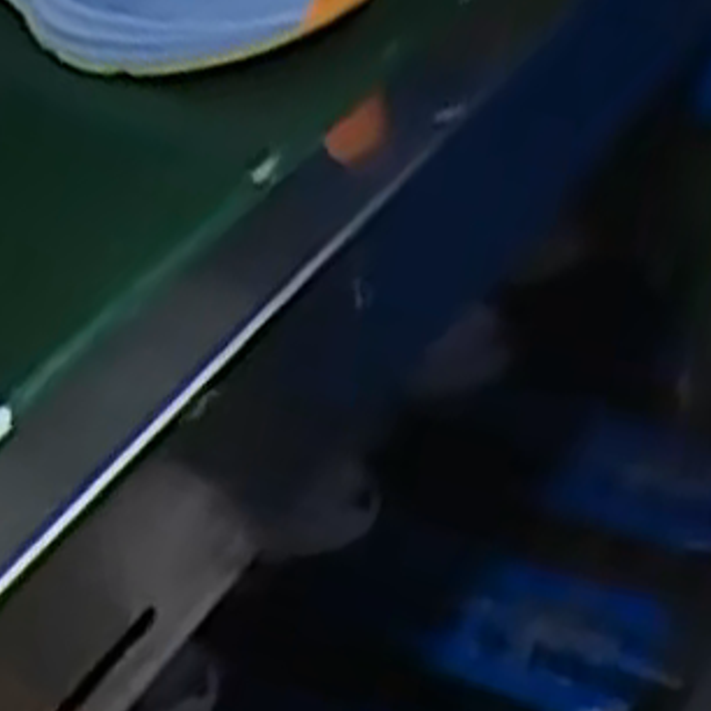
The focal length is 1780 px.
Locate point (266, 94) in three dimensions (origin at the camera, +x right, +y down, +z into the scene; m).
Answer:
(-0.029, -0.084, 0.581)

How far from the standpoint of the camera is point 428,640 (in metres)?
0.889

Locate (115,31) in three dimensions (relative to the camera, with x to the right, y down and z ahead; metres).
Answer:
(-0.081, -0.108, 0.599)

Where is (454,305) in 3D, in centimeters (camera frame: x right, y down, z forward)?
(4.9, -2.5, 90.7)

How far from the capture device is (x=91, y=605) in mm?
818

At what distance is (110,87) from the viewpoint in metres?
0.602

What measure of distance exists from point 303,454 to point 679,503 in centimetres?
23.6

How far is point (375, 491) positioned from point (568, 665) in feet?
0.450

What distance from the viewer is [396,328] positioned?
92.1cm

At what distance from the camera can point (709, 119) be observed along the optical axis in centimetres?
75.6

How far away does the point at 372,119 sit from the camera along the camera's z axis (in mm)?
596

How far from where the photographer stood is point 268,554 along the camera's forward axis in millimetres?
847

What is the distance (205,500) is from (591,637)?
0.732 feet

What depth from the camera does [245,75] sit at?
1.922 ft

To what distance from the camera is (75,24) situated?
0.603 metres

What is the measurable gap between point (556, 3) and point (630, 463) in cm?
38.1
